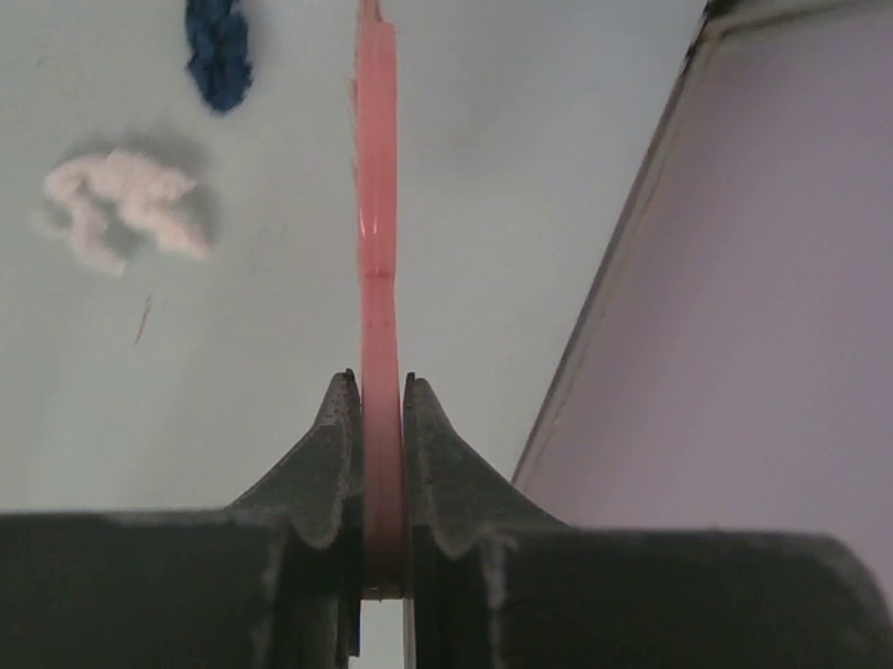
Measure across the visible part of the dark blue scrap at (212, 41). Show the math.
True size ≈ 2.6 cm
Edge pixels: (189, 44), (247, 38)
Size in pixels = sqrt((247 - 189)^2 + (44 - 38)^2) = 58 px
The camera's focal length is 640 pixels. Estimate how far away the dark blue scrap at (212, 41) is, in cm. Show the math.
Distance from the camera = focal length * true size / size in pixels = 640 * 2.6 / 58 = 28.7 cm
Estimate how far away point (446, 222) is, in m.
0.360
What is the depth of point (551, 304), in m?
0.396
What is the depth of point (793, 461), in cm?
30.3
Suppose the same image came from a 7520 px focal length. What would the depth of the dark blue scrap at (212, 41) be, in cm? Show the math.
Distance from the camera = focal length * true size / size in pixels = 7520 * 2.6 / 58 = 337.1 cm
